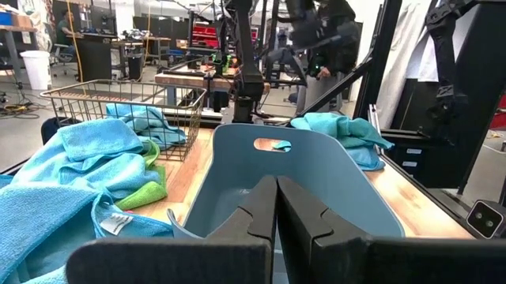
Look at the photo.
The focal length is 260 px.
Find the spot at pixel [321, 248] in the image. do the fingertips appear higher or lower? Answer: Higher
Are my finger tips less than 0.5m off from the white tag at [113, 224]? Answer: Yes
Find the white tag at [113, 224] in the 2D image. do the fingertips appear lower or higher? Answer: Higher
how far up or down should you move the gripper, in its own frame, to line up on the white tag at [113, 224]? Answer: Down 0.120m
